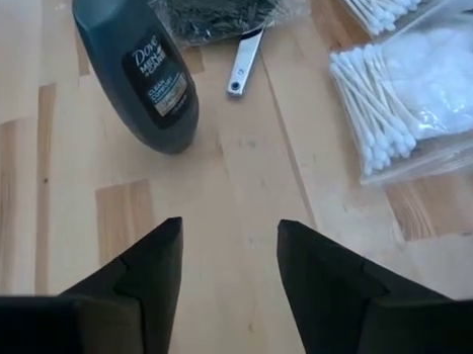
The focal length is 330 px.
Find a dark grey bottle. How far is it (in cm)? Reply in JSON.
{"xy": [136, 60], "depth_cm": 14.6}
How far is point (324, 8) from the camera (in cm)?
24.7
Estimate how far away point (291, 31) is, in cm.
24.4
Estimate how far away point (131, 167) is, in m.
0.225
